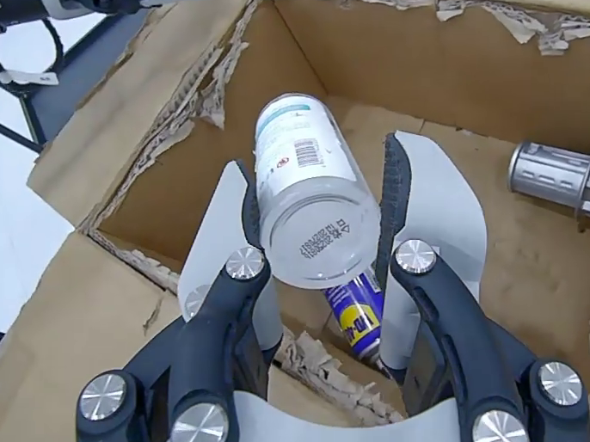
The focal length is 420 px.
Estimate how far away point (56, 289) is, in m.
0.249
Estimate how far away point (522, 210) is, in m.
0.333
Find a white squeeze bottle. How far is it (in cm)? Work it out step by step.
Position in the image: (317, 206)
Endpoints: (257, 196), (367, 185)
Span in the image = sqrt((367 - 257)**2 + (196 - 185)**2) = 111 px
Real span ~ 2.9 cm
Distance = focal length * real span / span in the image = 420 * 2.9 / 111 = 11.0 cm
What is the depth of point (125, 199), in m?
0.281
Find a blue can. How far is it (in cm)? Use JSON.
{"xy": [356, 304], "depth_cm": 30.1}
